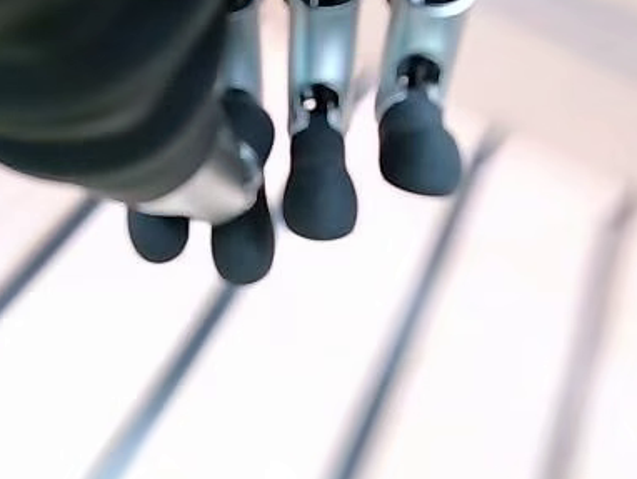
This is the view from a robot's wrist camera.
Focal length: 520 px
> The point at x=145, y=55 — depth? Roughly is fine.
About 2 in.
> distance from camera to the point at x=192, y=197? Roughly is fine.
About 3 in.
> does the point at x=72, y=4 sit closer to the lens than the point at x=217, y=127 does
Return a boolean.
True
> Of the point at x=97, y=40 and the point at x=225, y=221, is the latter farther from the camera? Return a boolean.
True
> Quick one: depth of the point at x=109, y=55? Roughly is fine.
About 2 in.
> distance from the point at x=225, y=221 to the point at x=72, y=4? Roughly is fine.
About 3 in.
